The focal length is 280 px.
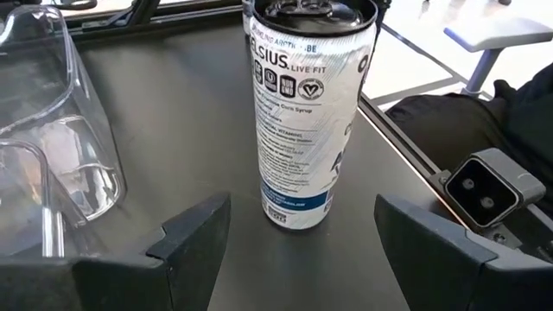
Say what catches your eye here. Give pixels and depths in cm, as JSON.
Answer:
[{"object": "silver can", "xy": [308, 112], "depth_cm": 13.0}]

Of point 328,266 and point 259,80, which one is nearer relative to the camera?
point 259,80

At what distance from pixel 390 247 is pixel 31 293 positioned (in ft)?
0.299

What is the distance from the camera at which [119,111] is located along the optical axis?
31.3 cm

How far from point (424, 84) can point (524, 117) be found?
1.500 metres

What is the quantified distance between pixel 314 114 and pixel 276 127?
22mm

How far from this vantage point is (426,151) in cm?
52.7

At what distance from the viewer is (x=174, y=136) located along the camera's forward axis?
0.950 feet

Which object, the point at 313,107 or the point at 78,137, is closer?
the point at 313,107

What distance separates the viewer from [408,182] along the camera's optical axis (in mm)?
257

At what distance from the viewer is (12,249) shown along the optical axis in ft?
0.668

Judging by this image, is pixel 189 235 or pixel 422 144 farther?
pixel 422 144

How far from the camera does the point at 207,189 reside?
247mm

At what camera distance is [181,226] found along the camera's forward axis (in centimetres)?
7.4

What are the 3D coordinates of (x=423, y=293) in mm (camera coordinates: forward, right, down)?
(77, 40, 37)

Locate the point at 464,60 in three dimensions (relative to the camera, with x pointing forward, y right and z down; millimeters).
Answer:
(2040, 1366, -719)

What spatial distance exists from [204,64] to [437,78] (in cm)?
199.1

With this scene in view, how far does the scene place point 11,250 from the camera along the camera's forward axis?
0.202 meters
